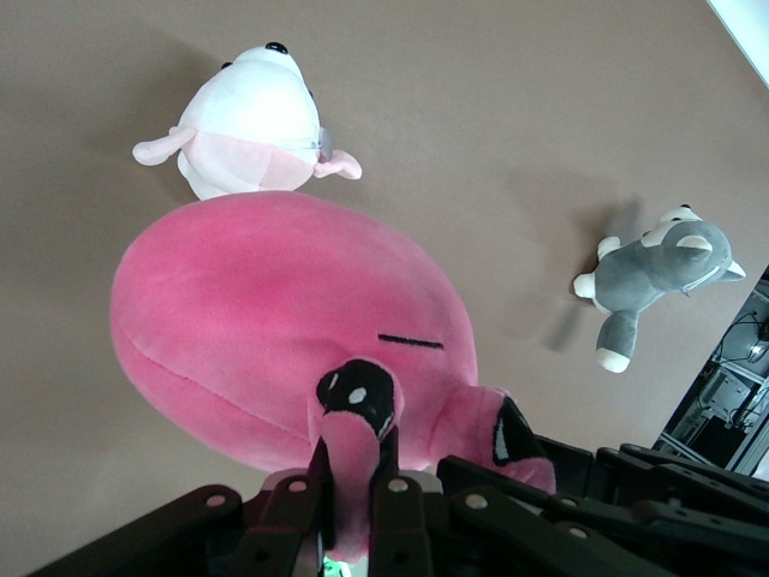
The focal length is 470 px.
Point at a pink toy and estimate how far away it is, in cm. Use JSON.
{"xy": [281, 321], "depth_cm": 17.1}
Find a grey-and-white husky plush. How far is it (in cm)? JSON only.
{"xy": [681, 255], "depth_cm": 60.8}
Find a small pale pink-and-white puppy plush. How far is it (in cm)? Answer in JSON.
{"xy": [249, 135], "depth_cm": 31.5}
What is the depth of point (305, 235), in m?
0.189
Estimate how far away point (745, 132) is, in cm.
80.3
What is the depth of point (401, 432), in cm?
17.5
